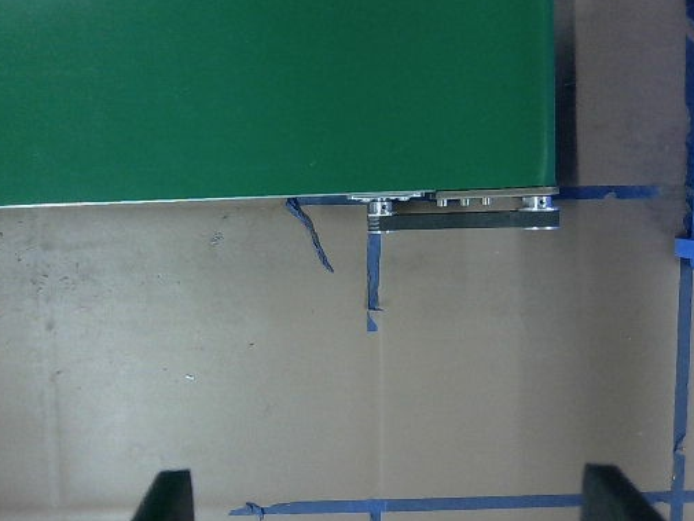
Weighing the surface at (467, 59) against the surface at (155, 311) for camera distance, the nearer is the surface at (467, 59).
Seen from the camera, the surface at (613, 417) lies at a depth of fifty centimetres.
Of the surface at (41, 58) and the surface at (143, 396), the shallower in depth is the surface at (41, 58).
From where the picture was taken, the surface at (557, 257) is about forty-nine centimetres away.
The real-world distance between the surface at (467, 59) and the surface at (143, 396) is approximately thirty-four centimetres.
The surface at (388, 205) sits forty-two centimetres from the camera.
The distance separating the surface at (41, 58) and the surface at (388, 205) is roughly twenty-four centimetres.
